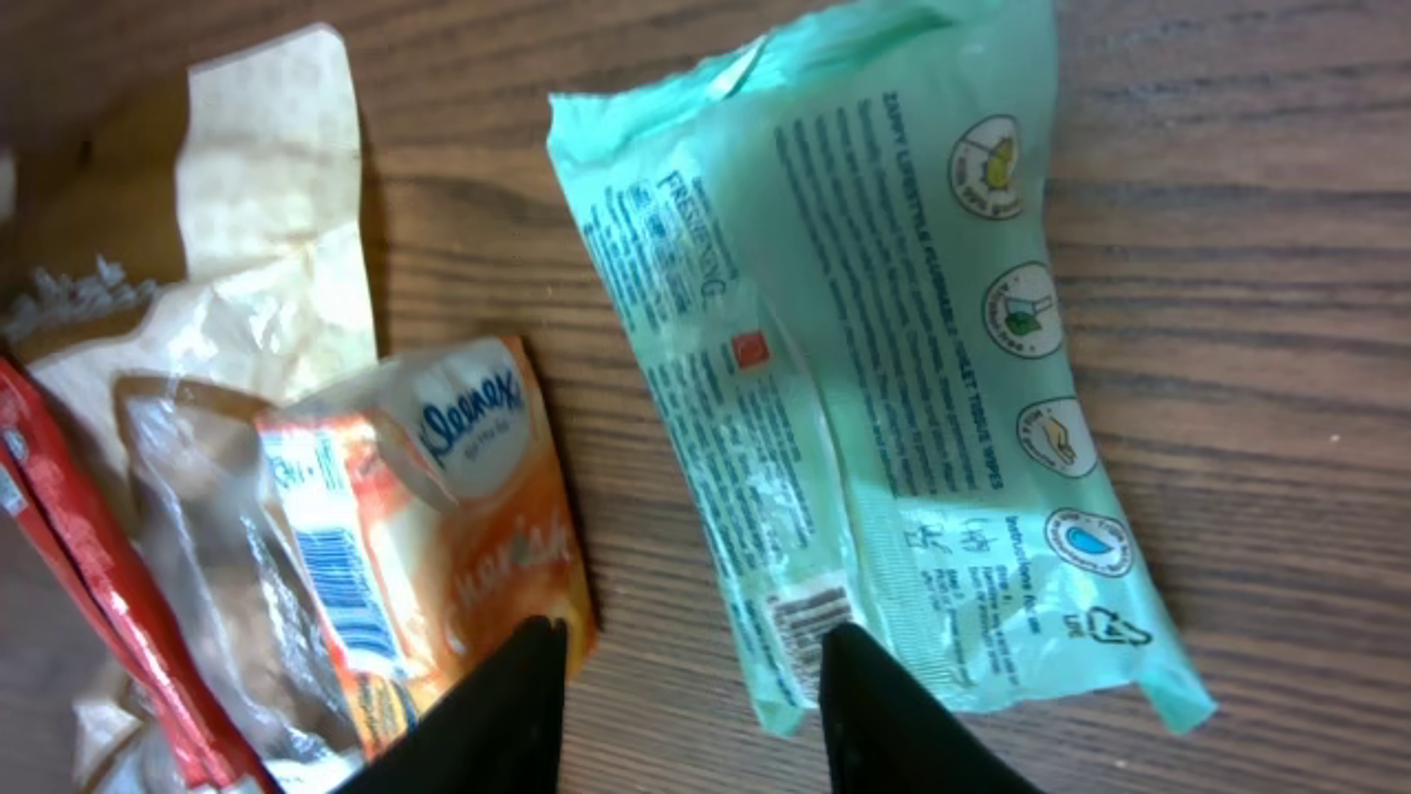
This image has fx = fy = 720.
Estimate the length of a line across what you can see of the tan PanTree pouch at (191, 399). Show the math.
Real size ~ 14.3 cm
Edges: (168, 82), (213, 692)
Size in pixels = sqrt((213 - 168)**2 + (692 - 82)**2) = 612 px
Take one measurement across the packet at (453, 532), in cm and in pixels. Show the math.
Real size ~ 5.1 cm
Edges: (311, 580), (566, 495)
Size in pixels = sqrt((566 - 311)**2 + (580 - 495)**2) = 269 px
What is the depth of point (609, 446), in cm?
15.5
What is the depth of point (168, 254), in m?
0.155
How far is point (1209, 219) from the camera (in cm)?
10.9
